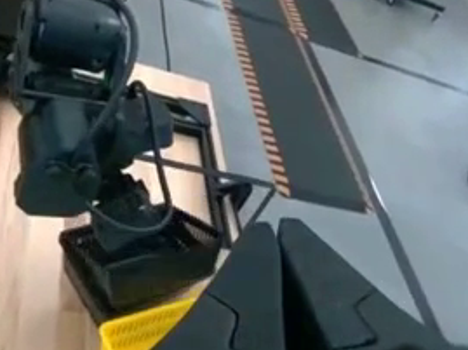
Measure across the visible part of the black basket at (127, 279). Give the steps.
Real span: about 18.7 cm
Edges: (69, 279), (216, 234)
Span in the image = sqrt((216 - 69)^2 + (279 - 234)^2) = 154 px
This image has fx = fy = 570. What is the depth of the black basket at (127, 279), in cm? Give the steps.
Depth = focal length * real span / span in the image = 570 * 18.7 / 154 = 69.2 cm
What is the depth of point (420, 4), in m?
5.393
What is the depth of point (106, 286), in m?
0.629
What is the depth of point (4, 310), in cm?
64.0
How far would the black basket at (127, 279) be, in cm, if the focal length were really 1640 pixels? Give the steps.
Depth = focal length * real span / span in the image = 1640 * 18.7 / 154 = 199.1 cm
